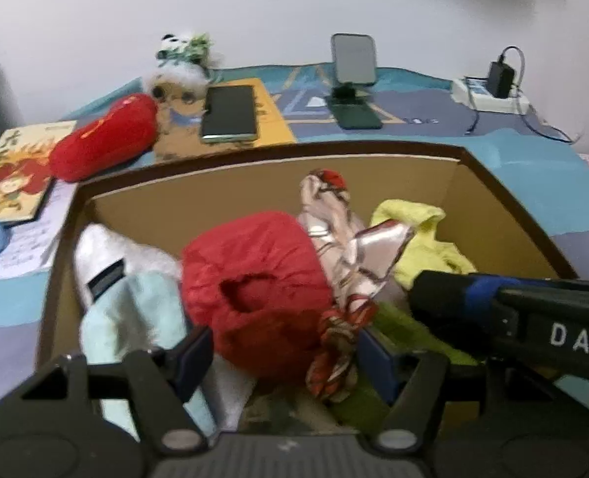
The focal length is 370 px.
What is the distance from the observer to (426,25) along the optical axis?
0.558m

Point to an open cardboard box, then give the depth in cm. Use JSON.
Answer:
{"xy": [502, 207], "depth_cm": 25.4}

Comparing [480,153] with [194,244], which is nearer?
[194,244]

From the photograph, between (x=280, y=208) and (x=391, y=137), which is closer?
(x=280, y=208)

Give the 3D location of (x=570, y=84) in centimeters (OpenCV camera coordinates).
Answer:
(71.0, -40.0, 68.1)

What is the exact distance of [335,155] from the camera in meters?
0.278

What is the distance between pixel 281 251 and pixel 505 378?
0.151 metres

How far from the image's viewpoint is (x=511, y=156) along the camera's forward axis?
47.9cm

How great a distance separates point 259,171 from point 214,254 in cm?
7.9

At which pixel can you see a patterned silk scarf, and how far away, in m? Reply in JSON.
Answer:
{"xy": [339, 232], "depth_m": 0.213}

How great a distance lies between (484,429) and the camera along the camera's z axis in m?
0.057

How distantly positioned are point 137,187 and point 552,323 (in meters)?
0.244

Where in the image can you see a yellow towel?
(423,237)

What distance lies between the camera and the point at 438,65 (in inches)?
24.46

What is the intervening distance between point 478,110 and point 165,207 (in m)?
0.596

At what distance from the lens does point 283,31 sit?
20.99 inches

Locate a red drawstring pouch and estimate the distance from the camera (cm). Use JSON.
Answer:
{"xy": [260, 281], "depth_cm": 20.2}

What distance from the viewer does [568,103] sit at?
726 millimetres

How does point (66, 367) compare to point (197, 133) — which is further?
point (197, 133)

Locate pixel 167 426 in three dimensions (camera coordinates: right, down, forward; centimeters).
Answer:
(-2.5, 3.6, 6.1)

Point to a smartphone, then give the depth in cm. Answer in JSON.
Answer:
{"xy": [230, 113], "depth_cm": 47.4}

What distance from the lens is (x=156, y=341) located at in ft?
0.621

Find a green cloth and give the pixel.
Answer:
(403, 335)
